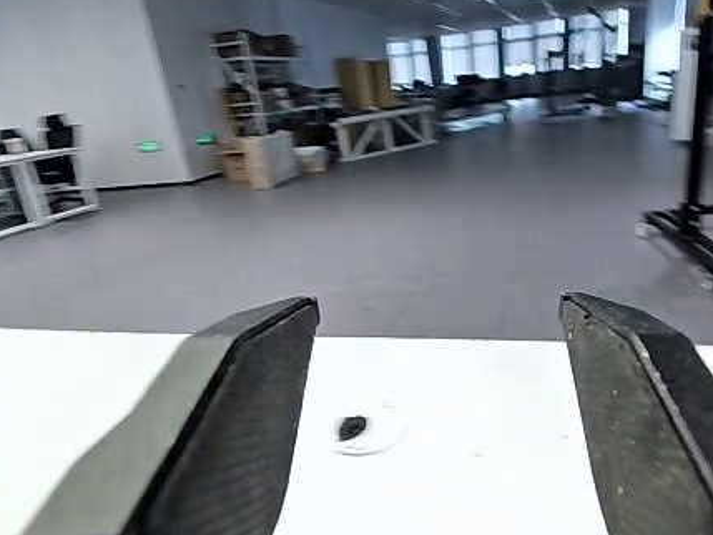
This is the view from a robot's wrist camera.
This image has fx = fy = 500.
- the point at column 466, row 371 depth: 422 mm
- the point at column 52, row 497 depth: 58 mm
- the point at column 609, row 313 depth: 76 mm
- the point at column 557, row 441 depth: 322 mm
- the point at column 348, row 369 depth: 465 mm
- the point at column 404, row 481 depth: 319 mm
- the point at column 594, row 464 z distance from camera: 79 mm
